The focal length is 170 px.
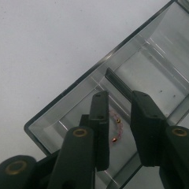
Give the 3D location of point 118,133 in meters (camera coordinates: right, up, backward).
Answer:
(0.019, -0.030, -0.131)

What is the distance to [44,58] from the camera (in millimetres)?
143

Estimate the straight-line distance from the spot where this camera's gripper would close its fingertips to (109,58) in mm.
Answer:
30

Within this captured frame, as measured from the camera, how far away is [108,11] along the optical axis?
157mm

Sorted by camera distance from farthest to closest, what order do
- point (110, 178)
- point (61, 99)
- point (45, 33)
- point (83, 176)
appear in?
point (45, 33) → point (110, 178) → point (61, 99) → point (83, 176)

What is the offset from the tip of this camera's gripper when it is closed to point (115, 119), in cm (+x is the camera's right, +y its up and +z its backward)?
(0.3, -1.3, -2.1)

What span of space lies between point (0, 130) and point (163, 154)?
11.4 cm

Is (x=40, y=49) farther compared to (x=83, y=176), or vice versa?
(x=40, y=49)

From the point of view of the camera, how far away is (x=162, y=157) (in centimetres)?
6.8

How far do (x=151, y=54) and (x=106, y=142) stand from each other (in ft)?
0.349

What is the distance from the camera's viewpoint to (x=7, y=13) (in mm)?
150

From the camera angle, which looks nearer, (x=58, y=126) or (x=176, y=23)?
(x=58, y=126)

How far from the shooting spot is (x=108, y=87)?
13.7cm

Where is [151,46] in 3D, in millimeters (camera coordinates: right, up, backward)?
(51, 42, -150)

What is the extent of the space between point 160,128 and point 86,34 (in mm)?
110

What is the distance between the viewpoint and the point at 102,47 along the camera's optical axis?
0.488 ft

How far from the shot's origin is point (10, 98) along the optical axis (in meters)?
0.134

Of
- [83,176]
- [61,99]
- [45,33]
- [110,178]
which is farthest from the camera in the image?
[45,33]

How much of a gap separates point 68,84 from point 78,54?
1.08 inches

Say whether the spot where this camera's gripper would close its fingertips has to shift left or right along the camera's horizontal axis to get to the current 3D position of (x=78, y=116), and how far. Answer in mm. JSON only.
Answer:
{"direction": "left", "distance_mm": 26}

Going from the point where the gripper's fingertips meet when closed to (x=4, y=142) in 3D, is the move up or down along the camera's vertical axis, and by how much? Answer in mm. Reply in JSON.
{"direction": "down", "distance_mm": 29}

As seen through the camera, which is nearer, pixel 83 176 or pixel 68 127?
pixel 83 176

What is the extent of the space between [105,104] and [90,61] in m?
0.071

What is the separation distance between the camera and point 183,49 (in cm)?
15.2

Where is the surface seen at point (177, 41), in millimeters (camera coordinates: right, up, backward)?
(76, 49, -153)

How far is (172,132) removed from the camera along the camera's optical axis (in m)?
0.063
